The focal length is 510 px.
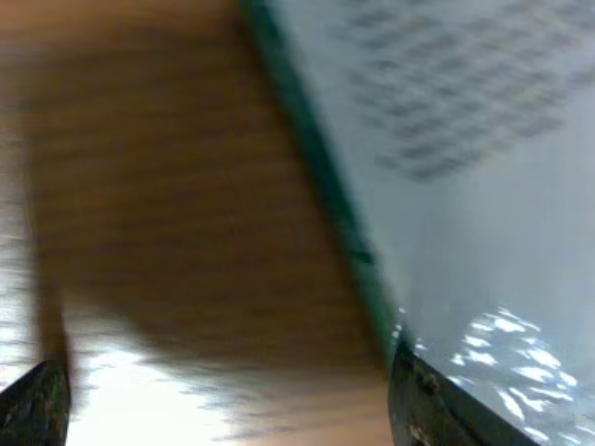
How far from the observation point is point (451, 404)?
0.077m

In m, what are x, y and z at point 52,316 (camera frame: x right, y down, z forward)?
(-0.046, 0.018, 0.090)

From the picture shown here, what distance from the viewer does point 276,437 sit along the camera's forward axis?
10.7 cm

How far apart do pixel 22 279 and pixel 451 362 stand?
0.079 meters

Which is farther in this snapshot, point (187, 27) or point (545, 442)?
point (545, 442)

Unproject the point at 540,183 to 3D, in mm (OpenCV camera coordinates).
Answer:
(39, -6, 90)

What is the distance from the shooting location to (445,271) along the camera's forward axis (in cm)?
9.1

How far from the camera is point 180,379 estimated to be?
9.9 cm

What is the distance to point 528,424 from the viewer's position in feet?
0.334

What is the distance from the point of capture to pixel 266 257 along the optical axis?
3.80 inches

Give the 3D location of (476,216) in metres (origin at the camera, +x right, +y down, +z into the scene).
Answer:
(0.029, -0.001, 0.089)

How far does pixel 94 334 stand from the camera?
3.64 inches

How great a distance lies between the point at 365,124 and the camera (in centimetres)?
8.3

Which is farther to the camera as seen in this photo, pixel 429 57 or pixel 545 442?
pixel 545 442

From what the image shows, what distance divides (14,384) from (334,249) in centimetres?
6.1

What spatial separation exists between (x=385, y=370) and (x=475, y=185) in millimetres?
42

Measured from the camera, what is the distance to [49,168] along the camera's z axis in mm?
83

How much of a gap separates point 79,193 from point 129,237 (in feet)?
0.039
